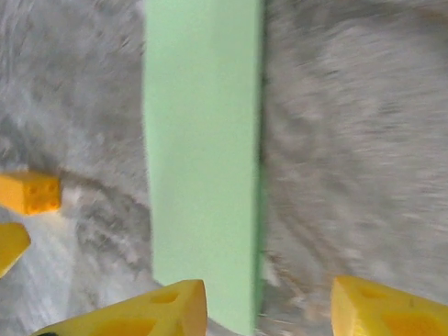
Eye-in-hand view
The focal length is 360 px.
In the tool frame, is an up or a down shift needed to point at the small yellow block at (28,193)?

Down

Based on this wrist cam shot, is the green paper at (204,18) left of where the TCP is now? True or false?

True

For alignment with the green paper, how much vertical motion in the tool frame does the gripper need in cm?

Up by 5.7 centimeters

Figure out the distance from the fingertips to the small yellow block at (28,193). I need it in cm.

Approx. 32.2 centimeters

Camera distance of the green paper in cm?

Approx. 20.5 centimeters

